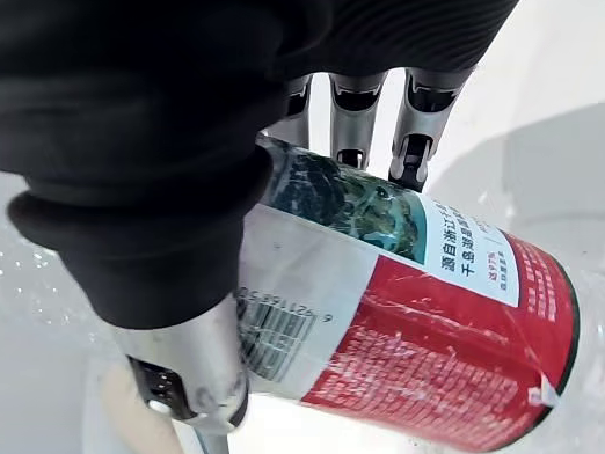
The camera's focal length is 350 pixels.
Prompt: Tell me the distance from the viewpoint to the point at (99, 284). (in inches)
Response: 2.4

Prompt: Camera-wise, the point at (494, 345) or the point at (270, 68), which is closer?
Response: point at (270, 68)

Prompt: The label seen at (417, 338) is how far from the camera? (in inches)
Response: 3.3

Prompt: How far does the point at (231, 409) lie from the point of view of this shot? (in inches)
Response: 3.3

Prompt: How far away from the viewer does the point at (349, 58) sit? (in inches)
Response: 3.1

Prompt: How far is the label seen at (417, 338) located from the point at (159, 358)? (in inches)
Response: 2.3

